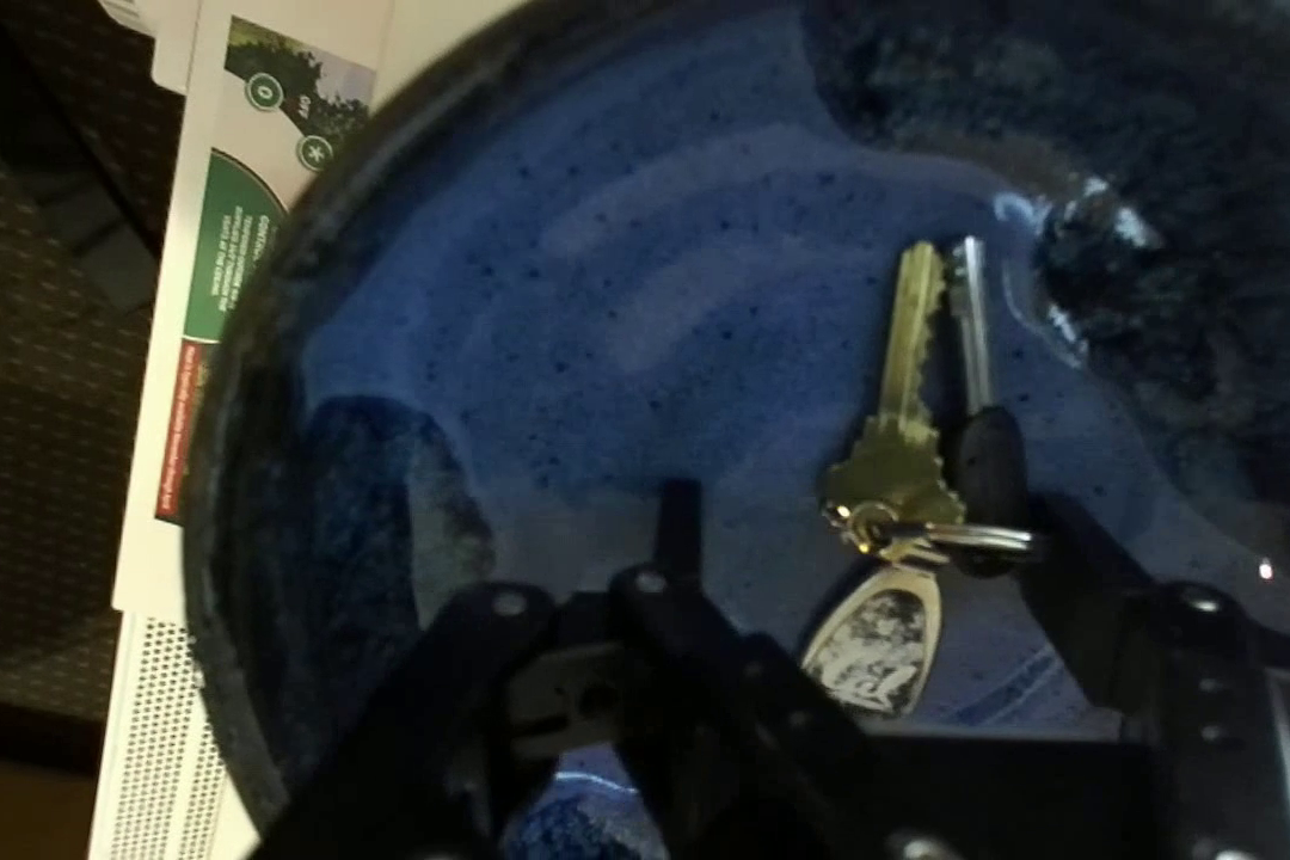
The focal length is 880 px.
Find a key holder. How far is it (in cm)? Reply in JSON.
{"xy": [876, 646], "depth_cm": 17.4}
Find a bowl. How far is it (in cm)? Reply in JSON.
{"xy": [673, 240], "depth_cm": 13.6}
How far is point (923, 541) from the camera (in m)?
0.159
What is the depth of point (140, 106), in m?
0.850
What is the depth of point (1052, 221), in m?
0.133
